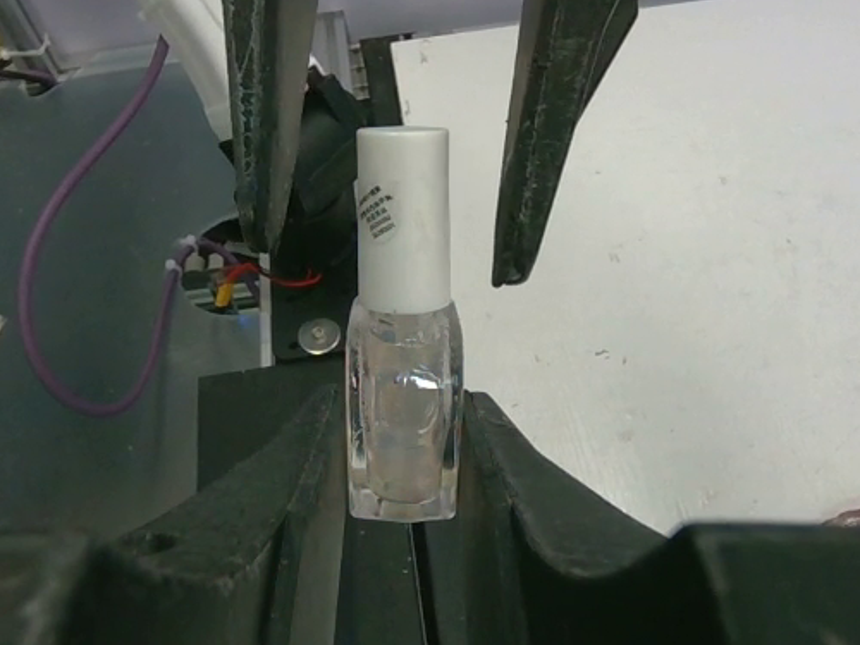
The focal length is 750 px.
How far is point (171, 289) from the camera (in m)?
0.57
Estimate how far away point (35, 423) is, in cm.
51.6
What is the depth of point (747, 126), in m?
0.62
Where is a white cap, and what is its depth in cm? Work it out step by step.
Position in the image: (399, 152)
Opposite edges: (400, 127), (404, 313)
Size in the image = sqrt((404 - 400)^2 + (313 - 127)^2) = 186 px
Physical size: about 3.0 cm
Distance = focal length * physical size / size in the image = 750 * 3.0 / 186 = 12.1 cm
